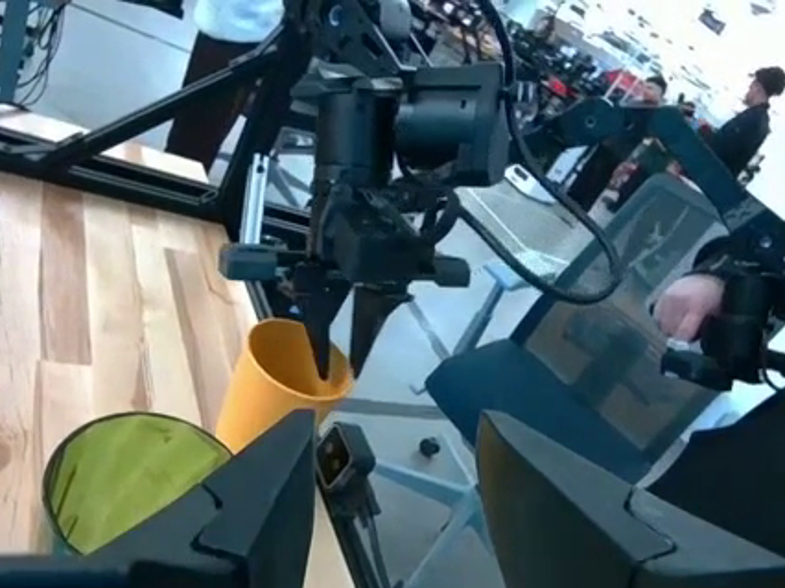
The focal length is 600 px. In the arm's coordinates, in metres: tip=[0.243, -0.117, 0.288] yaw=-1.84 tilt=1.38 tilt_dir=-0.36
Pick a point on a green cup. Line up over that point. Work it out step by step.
Green cup: at (137, 458)
Spot straight below the gripper: below the picture
Gap right in the picture ≈ -0.047 m
Gap up in the picture ≈ 0.127 m
Picture right, in the arm's axes = (cos(yaw), sin(yaw)) = (cos(-1.84), sin(-1.84)) = (-0.266, -0.964)
Picture up, in the arm's axes = (-sin(yaw), cos(yaw)) = (0.964, -0.266)
Move = gap right * picture right + gap up * picture up = -0.047 * (-0.266, -0.964) + 0.127 * (0.964, -0.266) = (0.135, 0.012) m
New position = tip + move = (0.243, -0.117) + (0.135, 0.012) = (0.378, -0.105) m
Length of the move = sqrt(0.135^2 + 0.012^2) = 0.136 m
Already lined up (within 0.02 m)? 0.136 >= 0.02, so no
